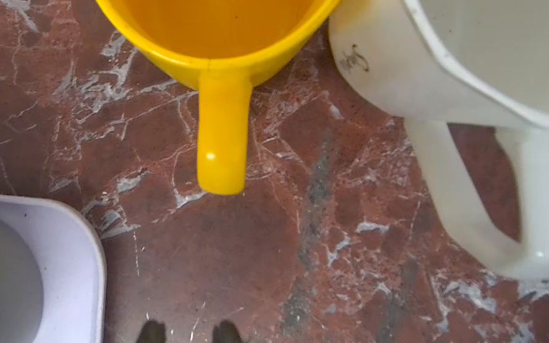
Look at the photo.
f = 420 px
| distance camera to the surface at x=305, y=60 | 21.0 cm |
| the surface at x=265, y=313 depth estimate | 21.9 cm |
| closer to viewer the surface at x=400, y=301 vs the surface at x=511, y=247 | the surface at x=511, y=247 |
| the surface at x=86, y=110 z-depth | 20.0 cm |
